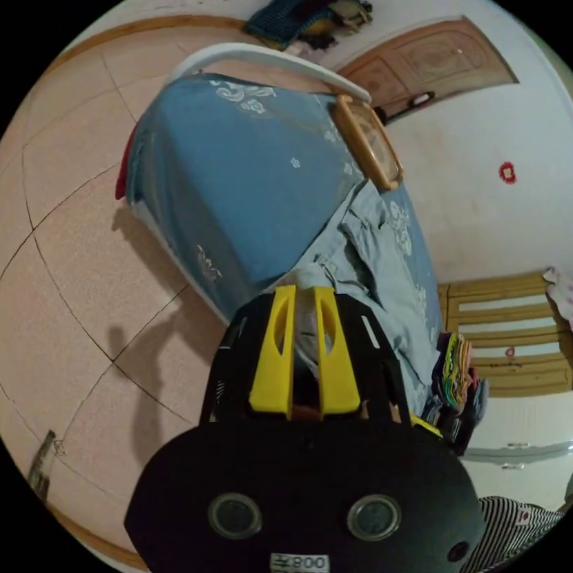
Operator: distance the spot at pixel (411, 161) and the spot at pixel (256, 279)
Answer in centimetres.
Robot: They're about 306.9 centimetres apart.
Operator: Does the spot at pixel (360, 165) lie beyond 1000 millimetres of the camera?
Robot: no
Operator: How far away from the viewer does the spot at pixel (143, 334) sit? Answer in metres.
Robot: It's about 0.670 metres away.
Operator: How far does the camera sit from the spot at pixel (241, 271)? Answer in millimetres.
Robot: That's 352 millimetres.
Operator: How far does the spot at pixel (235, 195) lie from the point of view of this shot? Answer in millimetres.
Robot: Somewhere near 318 millimetres.
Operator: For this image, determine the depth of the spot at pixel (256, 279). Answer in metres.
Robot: I'd say 0.349 metres.
